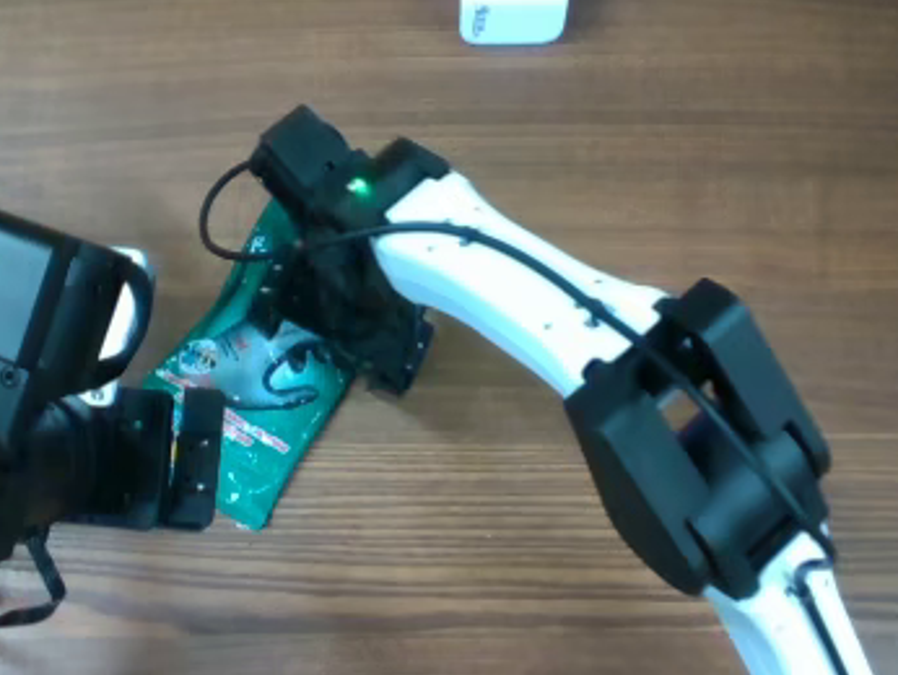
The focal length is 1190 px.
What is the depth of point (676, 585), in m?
0.57
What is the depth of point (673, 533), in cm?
52.9
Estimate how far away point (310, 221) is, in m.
0.76
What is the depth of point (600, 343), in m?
0.54
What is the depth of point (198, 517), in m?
0.56
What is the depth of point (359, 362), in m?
0.83
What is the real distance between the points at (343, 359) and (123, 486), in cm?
31.5
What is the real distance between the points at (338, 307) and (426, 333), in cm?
10.6
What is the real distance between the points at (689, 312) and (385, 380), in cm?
35.0
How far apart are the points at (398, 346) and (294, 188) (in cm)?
14.6
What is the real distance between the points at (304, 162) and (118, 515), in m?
0.28
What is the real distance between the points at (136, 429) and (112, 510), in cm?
3.8
